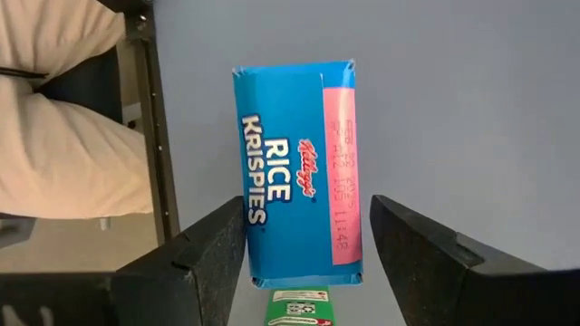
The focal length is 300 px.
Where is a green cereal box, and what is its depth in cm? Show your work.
Pixel: (299, 306)
Edges: (268, 306), (332, 306)
Apparent size = 332 − 268 = 64 px
Real size ≈ 4.4 cm
Distance from the camera = focal length × real size ÷ apparent size = 300 × 4.4 ÷ 64 = 20.6 cm
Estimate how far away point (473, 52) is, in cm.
20.4
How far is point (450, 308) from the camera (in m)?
0.064
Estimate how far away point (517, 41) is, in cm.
20.1
